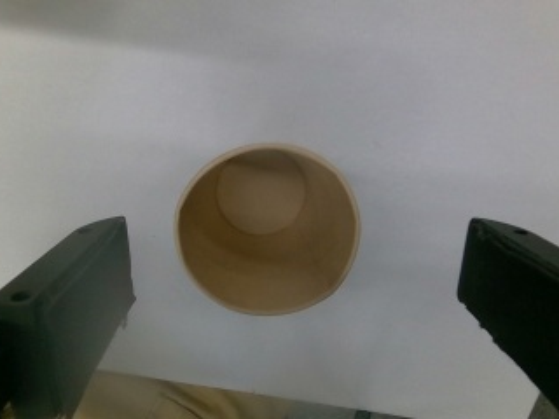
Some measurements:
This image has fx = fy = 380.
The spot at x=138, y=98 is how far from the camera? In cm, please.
20.5 cm.
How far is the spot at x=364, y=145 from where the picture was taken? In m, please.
0.223 m.
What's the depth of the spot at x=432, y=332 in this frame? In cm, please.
26.2 cm.
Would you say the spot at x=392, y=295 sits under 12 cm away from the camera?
No.
